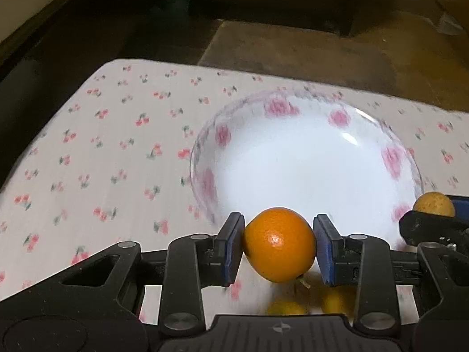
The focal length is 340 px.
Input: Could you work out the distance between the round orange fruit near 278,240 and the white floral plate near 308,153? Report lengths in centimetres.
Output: approx. 17.4 cm
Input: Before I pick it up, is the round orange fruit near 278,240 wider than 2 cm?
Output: yep
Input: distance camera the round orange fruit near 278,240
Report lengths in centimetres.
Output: approx. 13.3 cm
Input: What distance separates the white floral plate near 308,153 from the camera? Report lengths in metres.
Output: approx. 0.303 m
